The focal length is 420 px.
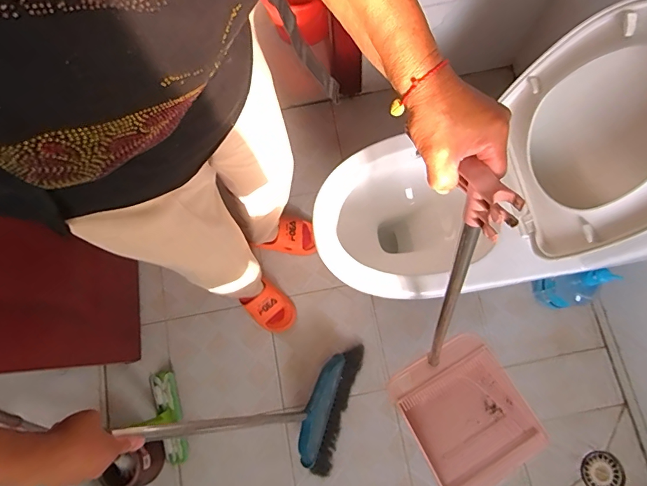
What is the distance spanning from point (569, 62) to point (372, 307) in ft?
2.618

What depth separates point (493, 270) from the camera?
89.3 centimetres

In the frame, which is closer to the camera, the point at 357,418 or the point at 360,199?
the point at 360,199

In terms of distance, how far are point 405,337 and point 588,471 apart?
59.9 centimetres

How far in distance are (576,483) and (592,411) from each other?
7.63 inches

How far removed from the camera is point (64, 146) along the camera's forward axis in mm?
232

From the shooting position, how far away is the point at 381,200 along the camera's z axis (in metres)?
1.071

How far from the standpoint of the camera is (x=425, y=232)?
115.0 centimetres

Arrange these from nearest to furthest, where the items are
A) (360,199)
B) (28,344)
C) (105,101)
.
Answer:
(105,101) < (28,344) < (360,199)

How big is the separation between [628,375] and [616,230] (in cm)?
70.2

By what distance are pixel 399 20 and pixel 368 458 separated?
1163mm

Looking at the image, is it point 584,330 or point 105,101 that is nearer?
point 105,101

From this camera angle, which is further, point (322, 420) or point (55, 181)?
point (322, 420)

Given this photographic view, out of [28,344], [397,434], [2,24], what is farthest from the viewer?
[397,434]

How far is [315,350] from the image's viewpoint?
1.240 metres

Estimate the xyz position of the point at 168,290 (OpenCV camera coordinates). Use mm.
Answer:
(-470, 142, 1285)

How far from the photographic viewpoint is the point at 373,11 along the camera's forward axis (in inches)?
12.76

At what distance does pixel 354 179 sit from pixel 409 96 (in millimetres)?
577

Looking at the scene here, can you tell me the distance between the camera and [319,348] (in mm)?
1240

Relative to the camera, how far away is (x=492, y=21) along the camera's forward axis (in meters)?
1.175

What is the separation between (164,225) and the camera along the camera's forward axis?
0.537m

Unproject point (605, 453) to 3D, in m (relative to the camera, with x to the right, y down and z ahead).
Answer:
(0.772, 0.574, 1.148)

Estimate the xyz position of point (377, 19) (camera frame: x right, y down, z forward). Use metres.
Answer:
(0.042, -0.175, 0.325)
